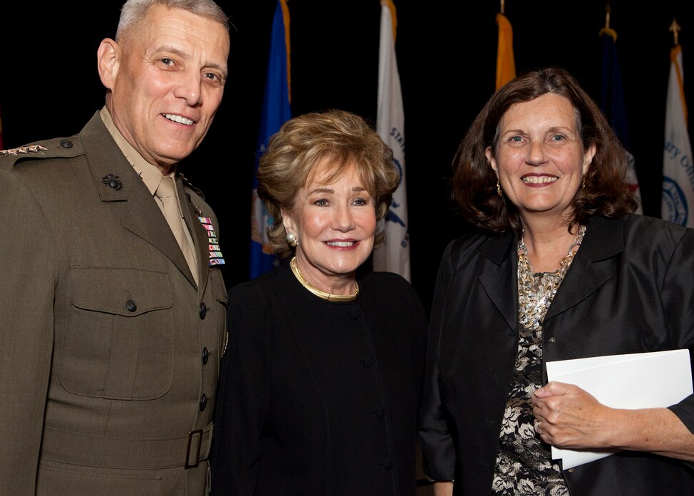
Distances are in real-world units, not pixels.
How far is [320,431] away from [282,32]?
343 centimetres

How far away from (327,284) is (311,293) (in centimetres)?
6

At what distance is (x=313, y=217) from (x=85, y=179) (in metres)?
0.68

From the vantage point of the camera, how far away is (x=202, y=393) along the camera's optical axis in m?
1.62

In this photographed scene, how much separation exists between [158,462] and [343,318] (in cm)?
70

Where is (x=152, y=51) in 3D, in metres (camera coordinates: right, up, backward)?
(-0.48, 0.48, -1.63)

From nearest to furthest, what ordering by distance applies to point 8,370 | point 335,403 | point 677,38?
point 8,370 < point 335,403 < point 677,38

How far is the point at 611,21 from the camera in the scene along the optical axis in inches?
246

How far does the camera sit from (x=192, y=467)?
1.62 m

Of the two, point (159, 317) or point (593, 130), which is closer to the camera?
point (159, 317)

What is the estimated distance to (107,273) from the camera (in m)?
1.44

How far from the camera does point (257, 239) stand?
4.35 metres

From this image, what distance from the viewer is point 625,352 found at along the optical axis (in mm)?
1584

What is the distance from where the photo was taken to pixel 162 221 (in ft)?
5.28

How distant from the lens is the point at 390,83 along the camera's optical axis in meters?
4.96

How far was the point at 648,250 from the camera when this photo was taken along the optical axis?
164 centimetres

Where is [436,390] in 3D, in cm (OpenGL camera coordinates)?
(26, -42, -194)

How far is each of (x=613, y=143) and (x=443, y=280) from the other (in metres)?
0.63

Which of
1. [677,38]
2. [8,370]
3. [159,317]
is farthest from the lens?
[677,38]

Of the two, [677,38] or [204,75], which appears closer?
[204,75]

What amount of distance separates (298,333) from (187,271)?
0.43m

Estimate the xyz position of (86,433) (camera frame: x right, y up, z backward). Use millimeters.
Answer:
(-552, -394, -1410)

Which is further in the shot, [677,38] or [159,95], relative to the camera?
[677,38]
